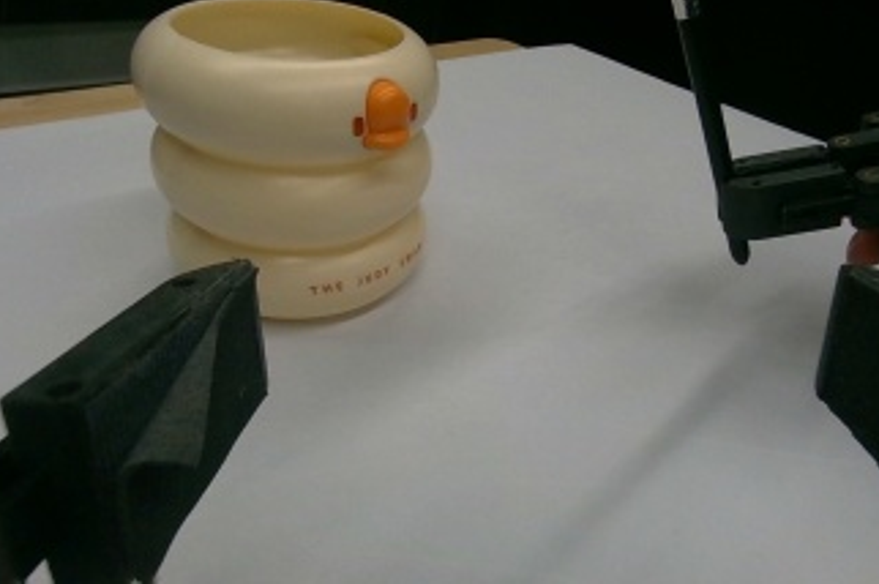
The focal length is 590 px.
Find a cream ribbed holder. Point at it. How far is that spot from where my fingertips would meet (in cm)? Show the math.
Where the fingertips would meet: at (534, 296), depth ≈ 11.4 cm
Cream ribbed holder: at (287, 83), depth ≈ 17.5 cm
Forward = object depth - fingertip depth = 17.5 - 11.4 = 6.1 cm
Right of the fingertips ≈ -6.7 cm
Down from the fingertips ≈ -5.9 cm
Total distance = sqrt(forward^2 + right^2 + down^2) = sqrt(6.1^2 + (-6.7)^2 + (-5.9)^2) = 10.8 cm
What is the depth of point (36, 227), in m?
0.258
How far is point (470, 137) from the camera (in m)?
0.393
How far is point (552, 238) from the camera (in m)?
0.303
